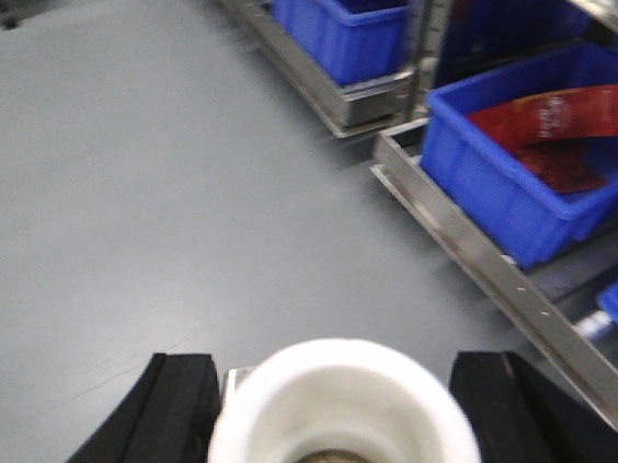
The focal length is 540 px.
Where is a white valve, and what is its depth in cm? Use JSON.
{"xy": [339, 432], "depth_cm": 12.1}
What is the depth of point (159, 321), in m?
1.301
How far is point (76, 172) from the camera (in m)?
1.606
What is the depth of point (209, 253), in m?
1.422
